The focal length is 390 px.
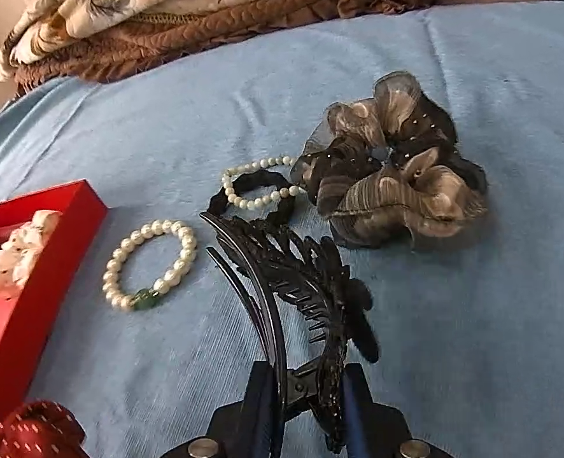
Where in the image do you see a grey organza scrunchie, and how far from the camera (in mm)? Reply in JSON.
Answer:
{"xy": [393, 170], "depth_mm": 174}

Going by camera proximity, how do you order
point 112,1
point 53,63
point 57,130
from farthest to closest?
point 53,63, point 57,130, point 112,1

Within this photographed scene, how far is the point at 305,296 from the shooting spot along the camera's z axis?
0.137 meters

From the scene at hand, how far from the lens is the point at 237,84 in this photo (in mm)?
371

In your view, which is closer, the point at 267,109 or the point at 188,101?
the point at 267,109

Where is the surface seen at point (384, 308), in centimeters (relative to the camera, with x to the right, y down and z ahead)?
(4.8, 3.7, 17.6)

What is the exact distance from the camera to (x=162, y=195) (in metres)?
0.289

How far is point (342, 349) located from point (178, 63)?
47.9 cm

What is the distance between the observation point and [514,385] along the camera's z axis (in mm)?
130

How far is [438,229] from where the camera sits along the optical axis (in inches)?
6.27

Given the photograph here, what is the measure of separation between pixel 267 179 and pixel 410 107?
106mm

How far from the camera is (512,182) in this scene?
19.4cm

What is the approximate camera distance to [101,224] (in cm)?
29.5

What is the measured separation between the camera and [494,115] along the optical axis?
0.233m

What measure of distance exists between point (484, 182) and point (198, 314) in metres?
0.164

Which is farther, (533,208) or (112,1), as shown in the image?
(112,1)

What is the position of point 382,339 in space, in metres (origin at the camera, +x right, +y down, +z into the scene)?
(0.045, 0.049, 0.166)

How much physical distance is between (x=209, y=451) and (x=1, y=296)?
274 mm
